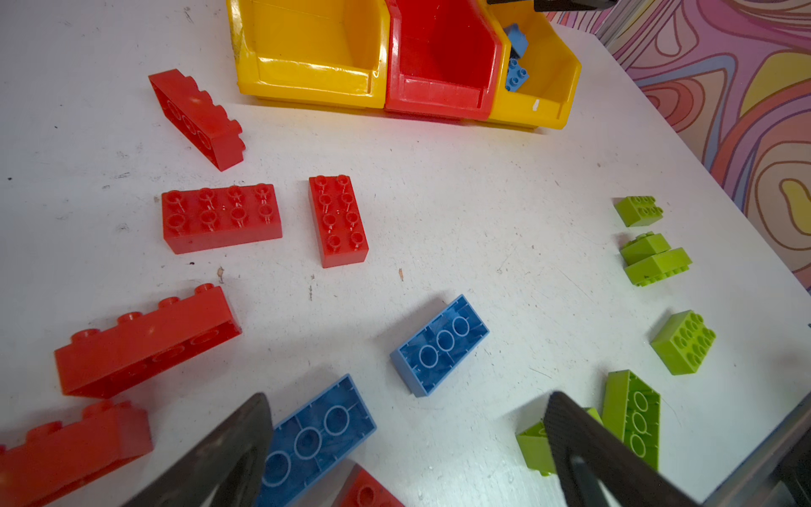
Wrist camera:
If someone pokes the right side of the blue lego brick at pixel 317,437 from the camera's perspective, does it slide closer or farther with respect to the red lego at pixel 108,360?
closer
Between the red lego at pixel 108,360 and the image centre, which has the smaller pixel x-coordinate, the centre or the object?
the object
